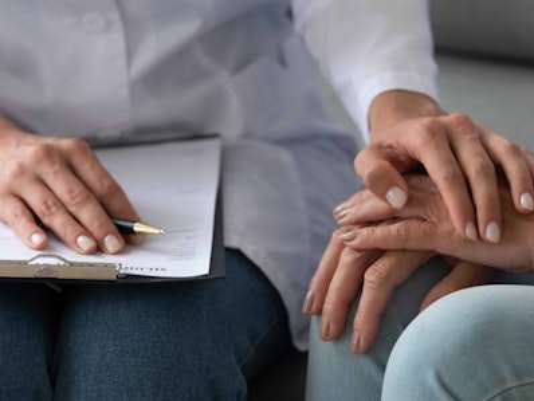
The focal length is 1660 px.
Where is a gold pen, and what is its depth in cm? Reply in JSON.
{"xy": [136, 227], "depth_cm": 120.5}
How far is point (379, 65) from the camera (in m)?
1.37
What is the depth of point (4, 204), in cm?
122.1
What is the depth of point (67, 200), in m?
1.21
